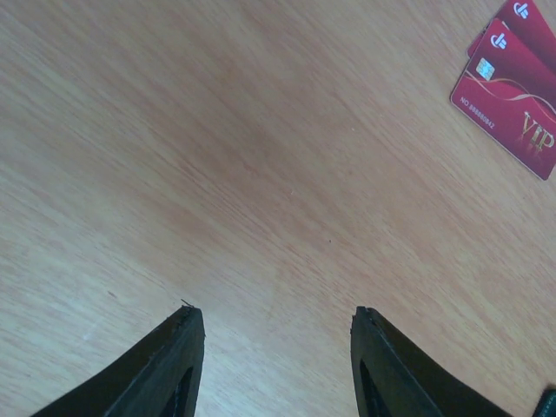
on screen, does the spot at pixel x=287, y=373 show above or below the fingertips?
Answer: Below.
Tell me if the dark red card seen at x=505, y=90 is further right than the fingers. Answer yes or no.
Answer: Yes.
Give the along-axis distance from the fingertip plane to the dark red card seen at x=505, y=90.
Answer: 0.129 meters.
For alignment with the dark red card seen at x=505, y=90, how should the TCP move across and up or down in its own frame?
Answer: Right: 0.126 meters and up: 0.048 meters.
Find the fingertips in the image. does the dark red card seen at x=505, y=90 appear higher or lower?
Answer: Higher.
